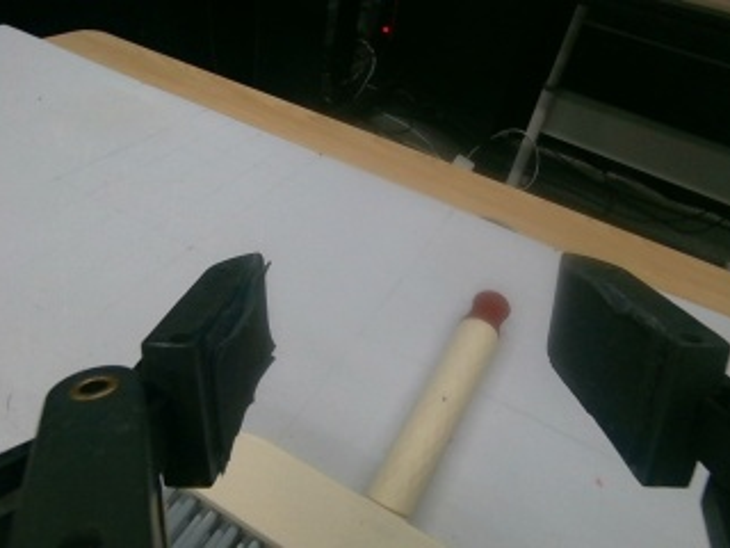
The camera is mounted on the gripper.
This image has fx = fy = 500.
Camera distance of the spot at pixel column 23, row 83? roughly 43.4 centimeters
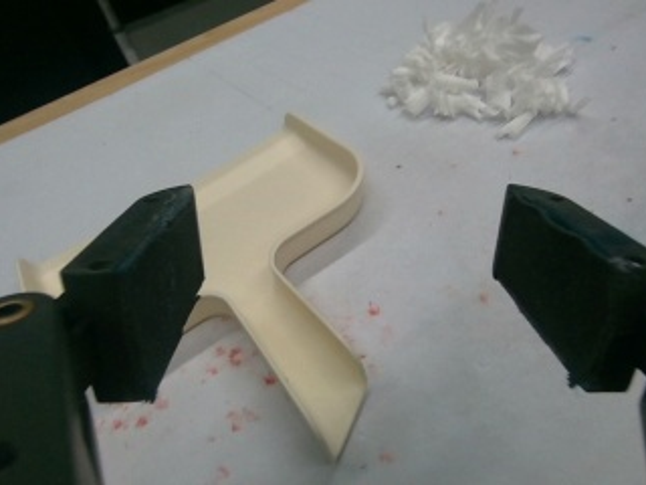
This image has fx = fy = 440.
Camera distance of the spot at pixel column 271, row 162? roughly 27.3 centimeters
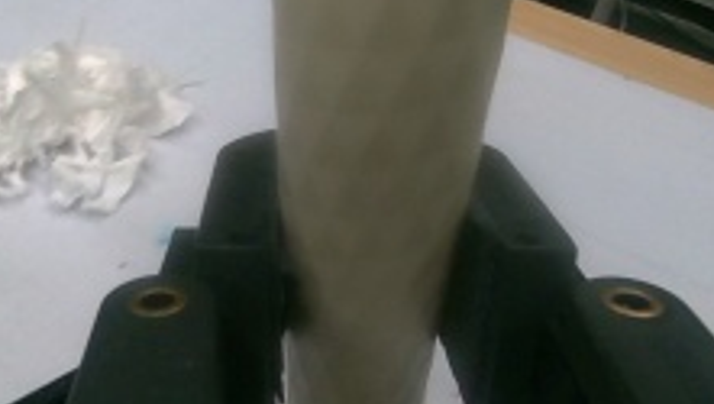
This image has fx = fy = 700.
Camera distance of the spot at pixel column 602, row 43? roughly 50.3 centimeters
